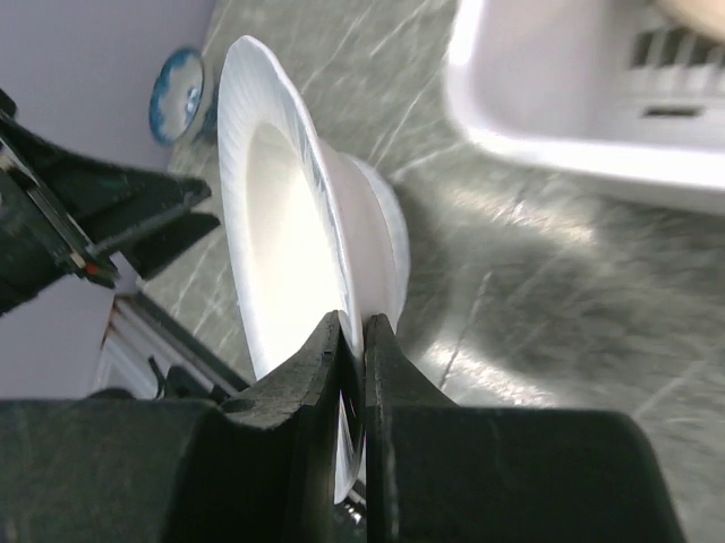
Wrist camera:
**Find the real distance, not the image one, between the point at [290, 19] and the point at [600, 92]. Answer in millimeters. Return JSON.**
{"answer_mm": 373}

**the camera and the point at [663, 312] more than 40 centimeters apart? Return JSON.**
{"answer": false}

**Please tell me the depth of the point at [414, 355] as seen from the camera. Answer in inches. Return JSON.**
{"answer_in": 14.7}

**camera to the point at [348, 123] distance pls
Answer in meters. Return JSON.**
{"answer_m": 0.439}

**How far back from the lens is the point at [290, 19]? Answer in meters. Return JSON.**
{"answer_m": 0.505}

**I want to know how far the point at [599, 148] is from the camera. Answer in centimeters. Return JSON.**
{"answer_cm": 14.3}

